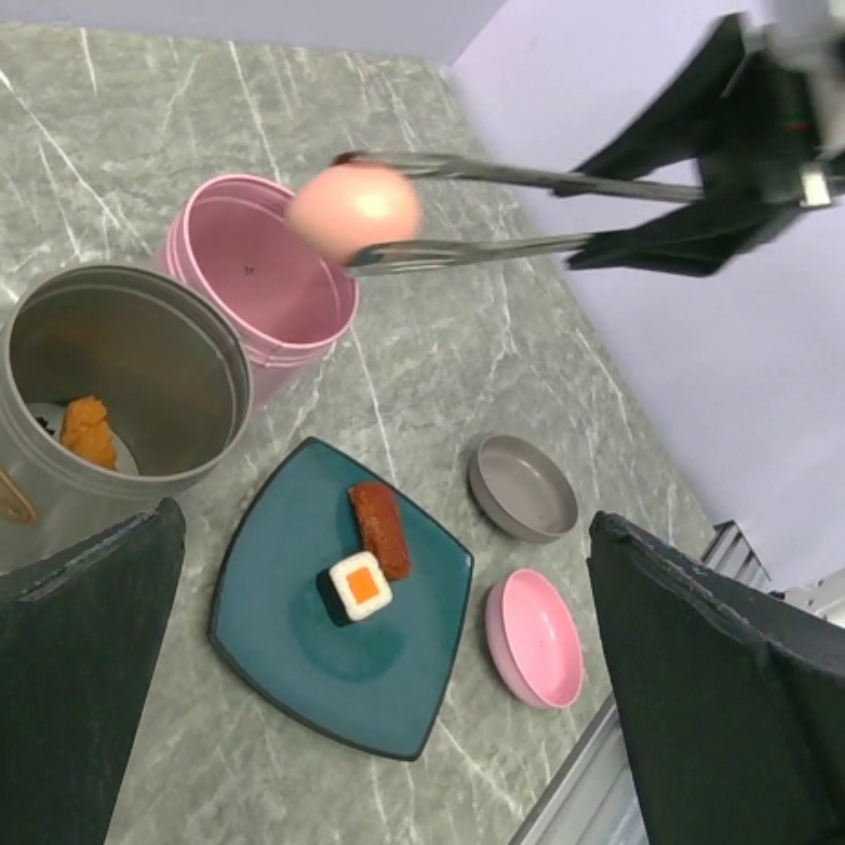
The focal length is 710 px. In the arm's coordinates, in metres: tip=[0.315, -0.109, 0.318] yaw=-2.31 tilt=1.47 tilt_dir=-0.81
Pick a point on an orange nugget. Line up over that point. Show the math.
Orange nugget: pixel (84, 435)
Going straight down, the gripper lands at: (41, 727)
Error right in the picture ≈ -0.028 m (measured parallel to the ground, though from here the point appears right of the landing spot)
Error up in the picture ≈ 0.139 m
Picture right, in the arm's axes = (cos(yaw), sin(yaw)) = (cos(-2.31), sin(-2.31)) = (-0.674, -0.739)
Picture up, in the arm's axes = (-sin(yaw), cos(yaw)) = (0.739, -0.674)
Move = error right × picture right + error up × picture up = -0.028 × (-0.674, -0.739) + 0.139 × (0.739, -0.674) = (0.122, -0.073) m
Target = tip + move = (0.315, -0.109) + (0.122, -0.073) = (0.437, -0.182) m
Distance to move = √(0.122² + (-0.073)²) = 0.142 m
Lined up to begin with (within 0.02 m)? 0.142 ≥ 0.02, so no
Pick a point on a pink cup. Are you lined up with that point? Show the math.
Pink cup: pixel (229, 246)
Going straight down, the gripper lands at: (41, 727)
Error right in the picture ≈ 0.012 m
Error up in the picture ≈ 0.267 m
Picture right, in the arm's axes = (cos(yaw), sin(yaw)) = (cos(-2.31), sin(-2.31)) = (-0.674, -0.739)
Picture up, in the arm's axes = (-sin(yaw), cos(yaw)) = (0.739, -0.674)
Move = error right × picture right + error up × picture up = 0.012 × (-0.674, -0.739) + 0.267 × (0.739, -0.674) = (0.189, -0.189) m
Target = tip + move = (0.315, -0.109) + (0.189, -0.189) = (0.504, -0.298) m
Distance to move = √(0.189² + (-0.189)²) = 0.267 m
Lined up (within 0.02 m)? 0.267 ≥ 0.02, so no
